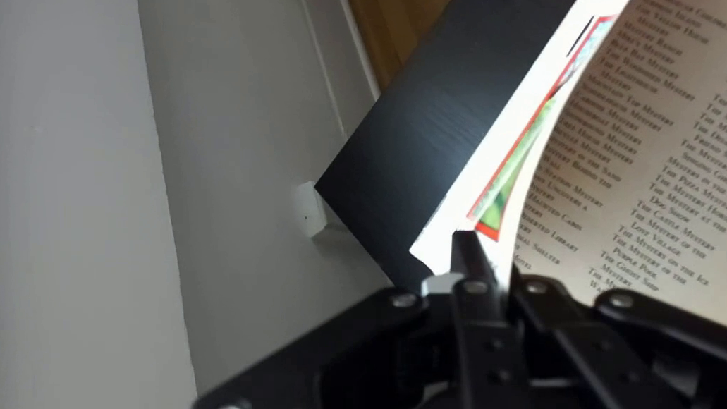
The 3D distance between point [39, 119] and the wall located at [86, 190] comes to six centimetres.
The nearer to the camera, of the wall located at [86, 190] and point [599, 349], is point [599, 349].
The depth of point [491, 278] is thirteen centimetres.
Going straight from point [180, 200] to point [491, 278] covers forty-seven centimetres.
